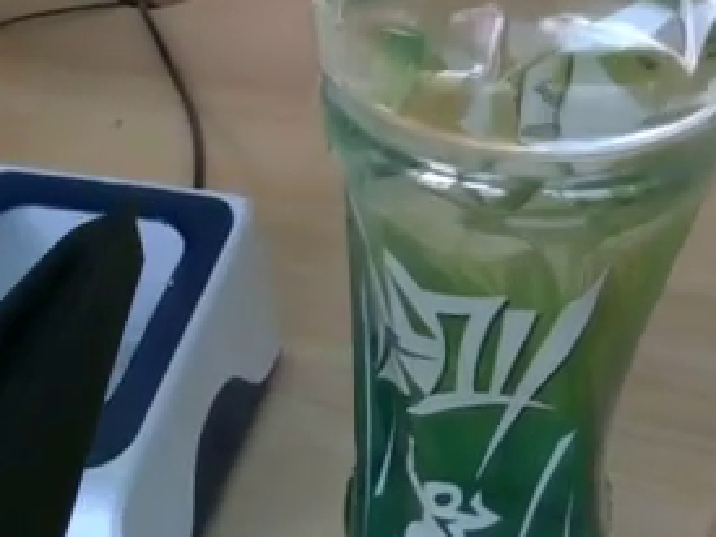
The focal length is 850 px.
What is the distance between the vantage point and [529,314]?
130 mm

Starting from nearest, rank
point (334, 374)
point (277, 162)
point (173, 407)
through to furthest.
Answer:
1. point (173, 407)
2. point (334, 374)
3. point (277, 162)

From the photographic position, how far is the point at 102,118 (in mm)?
424

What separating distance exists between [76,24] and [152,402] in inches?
13.66

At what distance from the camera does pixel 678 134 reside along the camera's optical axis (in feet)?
0.36

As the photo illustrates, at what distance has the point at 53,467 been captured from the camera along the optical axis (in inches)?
3.74

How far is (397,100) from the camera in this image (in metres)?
0.11

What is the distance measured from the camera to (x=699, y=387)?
0.28 meters

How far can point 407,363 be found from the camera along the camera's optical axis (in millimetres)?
148

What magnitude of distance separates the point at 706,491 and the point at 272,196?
0.689 ft

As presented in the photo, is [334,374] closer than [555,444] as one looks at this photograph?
No

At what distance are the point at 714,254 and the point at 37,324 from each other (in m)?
0.28

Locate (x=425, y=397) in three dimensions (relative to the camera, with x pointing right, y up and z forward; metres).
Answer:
(0.012, -0.023, 0.151)

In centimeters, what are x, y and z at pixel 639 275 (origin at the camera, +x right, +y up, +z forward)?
(4.4, -0.1, 13.0)

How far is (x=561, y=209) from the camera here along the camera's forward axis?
0.11 metres

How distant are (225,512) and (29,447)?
17.7 centimetres

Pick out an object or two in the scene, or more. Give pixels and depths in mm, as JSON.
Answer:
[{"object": "green bottle", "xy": [514, 321], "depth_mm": 132}, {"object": "scanner", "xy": [29, 400], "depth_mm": 90}]

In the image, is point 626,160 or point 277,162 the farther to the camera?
point 277,162
